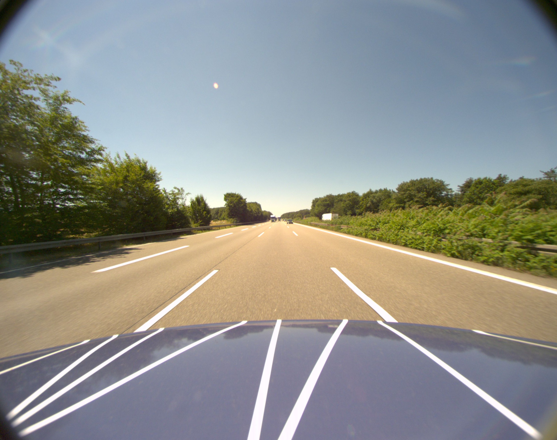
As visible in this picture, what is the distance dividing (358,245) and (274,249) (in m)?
4.89

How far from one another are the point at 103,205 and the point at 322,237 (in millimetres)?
17151

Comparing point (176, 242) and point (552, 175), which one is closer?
point (176, 242)

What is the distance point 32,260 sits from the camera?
31.0 ft

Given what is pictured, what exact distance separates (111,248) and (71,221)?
102 inches

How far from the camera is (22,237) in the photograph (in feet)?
30.7

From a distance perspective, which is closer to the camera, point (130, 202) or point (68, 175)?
point (68, 175)

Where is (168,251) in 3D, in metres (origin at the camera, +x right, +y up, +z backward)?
(-6.21, -1.65, -10.93)

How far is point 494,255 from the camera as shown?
237 inches

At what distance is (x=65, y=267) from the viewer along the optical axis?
7579mm

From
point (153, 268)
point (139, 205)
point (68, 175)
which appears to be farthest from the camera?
point (139, 205)

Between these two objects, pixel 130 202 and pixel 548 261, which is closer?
pixel 548 261

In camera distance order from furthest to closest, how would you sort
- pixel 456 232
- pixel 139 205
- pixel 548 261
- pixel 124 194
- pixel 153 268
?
pixel 139 205, pixel 124 194, pixel 456 232, pixel 153 268, pixel 548 261

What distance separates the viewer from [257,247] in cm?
1154

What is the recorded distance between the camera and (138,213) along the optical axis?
16868mm

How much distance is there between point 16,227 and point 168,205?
12969 mm

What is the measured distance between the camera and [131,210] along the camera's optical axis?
650 inches

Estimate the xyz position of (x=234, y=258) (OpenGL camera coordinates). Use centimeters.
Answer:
(-197, -157, -851)

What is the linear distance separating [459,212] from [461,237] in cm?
229

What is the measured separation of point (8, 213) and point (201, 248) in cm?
882

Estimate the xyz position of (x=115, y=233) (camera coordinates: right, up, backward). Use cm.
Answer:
(-1407, -98, -1676)

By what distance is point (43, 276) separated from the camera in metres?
6.45

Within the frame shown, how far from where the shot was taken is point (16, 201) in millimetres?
9932
